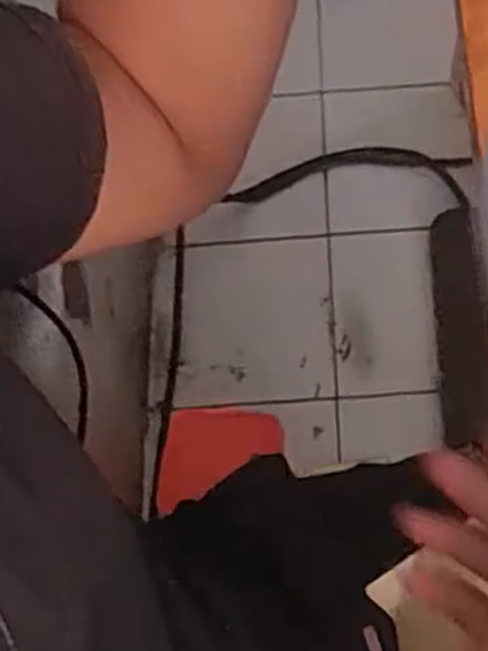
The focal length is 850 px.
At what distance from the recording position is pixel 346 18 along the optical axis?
171.6 cm

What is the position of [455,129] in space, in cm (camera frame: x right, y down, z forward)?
(37.7, -33.9, 154.0)

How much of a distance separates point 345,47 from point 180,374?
72.5 cm

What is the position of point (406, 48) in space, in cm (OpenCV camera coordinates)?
(30.7, -49.8, 164.8)

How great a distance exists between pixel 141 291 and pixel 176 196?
3.296 feet

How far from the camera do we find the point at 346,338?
4.546 feet

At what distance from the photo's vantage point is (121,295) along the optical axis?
1.340 metres

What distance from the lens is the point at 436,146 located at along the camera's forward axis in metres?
1.539

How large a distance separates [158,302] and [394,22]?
2.353 ft

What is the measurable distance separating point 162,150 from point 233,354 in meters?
0.985

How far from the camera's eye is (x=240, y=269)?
4.870 feet

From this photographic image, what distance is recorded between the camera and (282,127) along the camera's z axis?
64.12 inches

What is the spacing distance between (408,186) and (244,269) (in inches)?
12.65

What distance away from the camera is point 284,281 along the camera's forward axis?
4.788 ft

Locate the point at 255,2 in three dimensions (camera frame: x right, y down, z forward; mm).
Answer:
(8, -132, 388)

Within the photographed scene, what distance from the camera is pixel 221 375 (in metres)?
1.381

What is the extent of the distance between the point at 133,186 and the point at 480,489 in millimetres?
217

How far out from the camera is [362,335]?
4.542 ft
